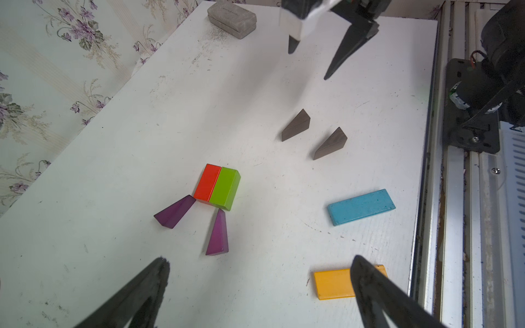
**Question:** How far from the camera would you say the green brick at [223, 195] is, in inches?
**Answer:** About 11.6 in from the camera.

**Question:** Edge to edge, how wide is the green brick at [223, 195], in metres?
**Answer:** Something like 0.036 m.

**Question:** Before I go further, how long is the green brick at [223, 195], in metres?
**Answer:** 0.061 m.

